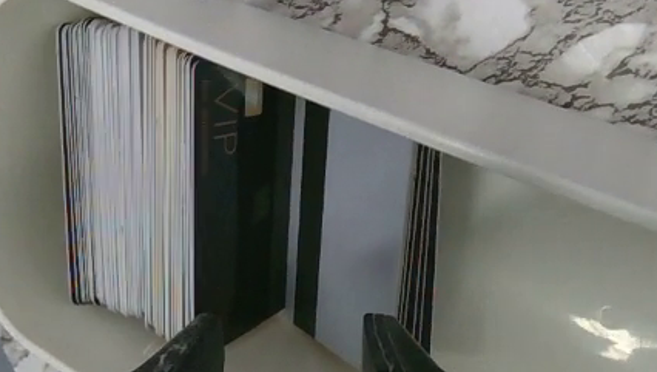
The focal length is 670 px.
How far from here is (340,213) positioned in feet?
0.657

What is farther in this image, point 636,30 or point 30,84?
point 30,84

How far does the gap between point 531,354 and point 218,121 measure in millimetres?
113

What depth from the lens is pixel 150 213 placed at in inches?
7.41

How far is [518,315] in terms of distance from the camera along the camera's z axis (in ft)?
0.641

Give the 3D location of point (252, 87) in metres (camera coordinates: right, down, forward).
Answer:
(-0.022, -0.028, 0.193)

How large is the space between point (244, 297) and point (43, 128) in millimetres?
78

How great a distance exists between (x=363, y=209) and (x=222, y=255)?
4.3 cm

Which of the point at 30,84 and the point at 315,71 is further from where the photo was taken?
the point at 30,84

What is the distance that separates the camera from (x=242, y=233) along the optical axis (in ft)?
0.659

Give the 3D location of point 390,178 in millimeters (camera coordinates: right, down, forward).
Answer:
(18, -2, 191)

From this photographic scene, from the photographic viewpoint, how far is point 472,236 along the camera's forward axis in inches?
7.82

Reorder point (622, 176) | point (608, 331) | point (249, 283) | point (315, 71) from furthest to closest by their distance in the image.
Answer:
point (249, 283)
point (608, 331)
point (315, 71)
point (622, 176)

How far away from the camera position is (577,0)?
0.578ft

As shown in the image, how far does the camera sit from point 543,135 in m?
0.142

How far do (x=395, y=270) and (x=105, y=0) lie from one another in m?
0.105

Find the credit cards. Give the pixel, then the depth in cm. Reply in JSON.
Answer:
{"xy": [131, 192], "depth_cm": 19.0}

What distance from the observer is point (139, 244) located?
0.192 m
